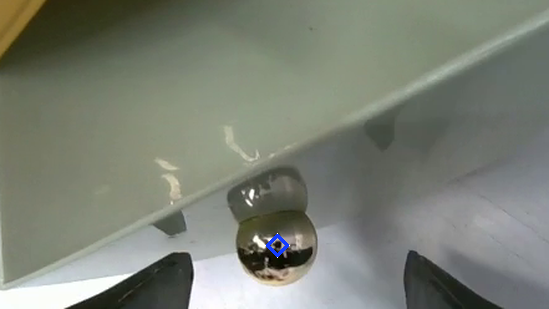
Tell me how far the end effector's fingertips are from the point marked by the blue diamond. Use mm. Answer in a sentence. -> The point marked by the blue diamond sits 20 millimeters from the gripper's fingertips.
